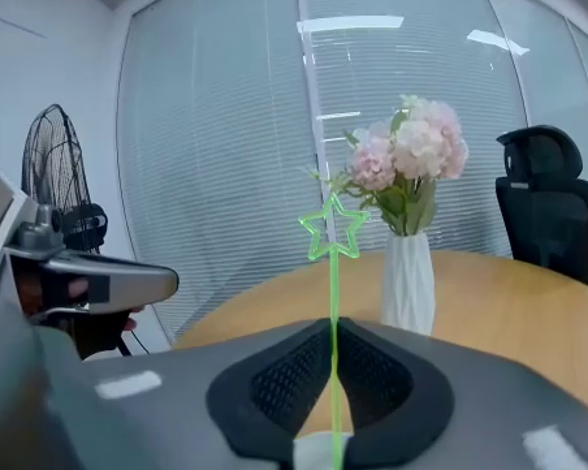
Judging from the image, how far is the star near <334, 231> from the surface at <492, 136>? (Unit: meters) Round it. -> Approximately 0.88 metres
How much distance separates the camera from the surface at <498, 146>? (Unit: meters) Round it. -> Approximately 0.55 metres
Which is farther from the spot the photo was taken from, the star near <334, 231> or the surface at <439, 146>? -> The star near <334, 231>
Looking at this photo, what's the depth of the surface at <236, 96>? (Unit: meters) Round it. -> Approximately 0.74 metres
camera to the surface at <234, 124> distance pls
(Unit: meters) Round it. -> Approximately 0.77 metres
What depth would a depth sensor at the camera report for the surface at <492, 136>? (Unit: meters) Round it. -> Approximately 0.55 metres
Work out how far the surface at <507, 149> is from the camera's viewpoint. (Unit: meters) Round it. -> Approximately 0.36 metres
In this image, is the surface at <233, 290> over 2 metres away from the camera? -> No
